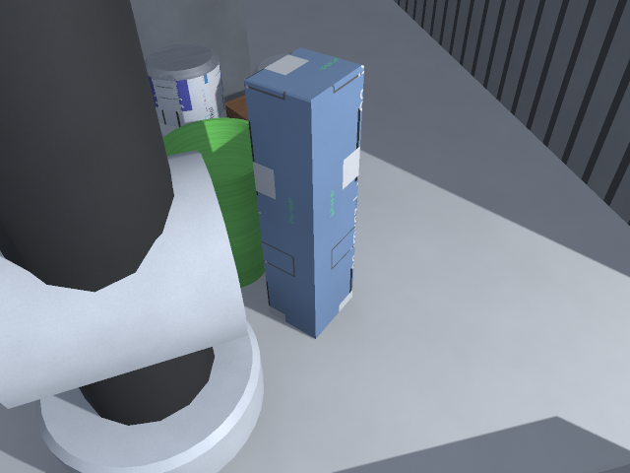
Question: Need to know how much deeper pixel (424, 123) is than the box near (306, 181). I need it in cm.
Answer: Something like 28.9 cm.

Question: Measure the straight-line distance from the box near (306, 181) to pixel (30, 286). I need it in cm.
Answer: Just about 13.2 cm.

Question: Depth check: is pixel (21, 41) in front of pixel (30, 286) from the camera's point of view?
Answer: yes

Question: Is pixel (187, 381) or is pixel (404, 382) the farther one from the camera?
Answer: I'd go with pixel (404, 382).

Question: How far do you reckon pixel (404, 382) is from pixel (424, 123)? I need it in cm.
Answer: They're about 31.6 cm apart.

